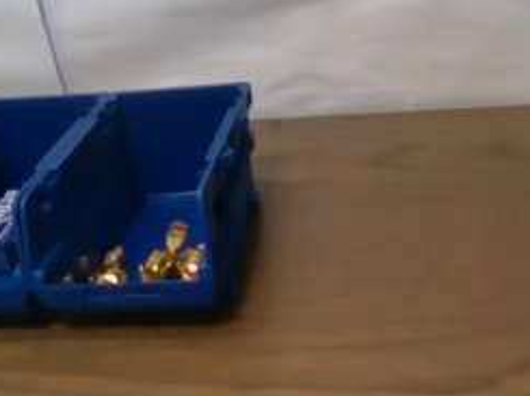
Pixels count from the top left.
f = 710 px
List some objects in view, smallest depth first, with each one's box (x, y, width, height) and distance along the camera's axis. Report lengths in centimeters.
- gold wrapped candy: [91, 245, 37, 41], 41.1 cm
- blue plastic bin: [22, 84, 235, 232], 48.9 cm

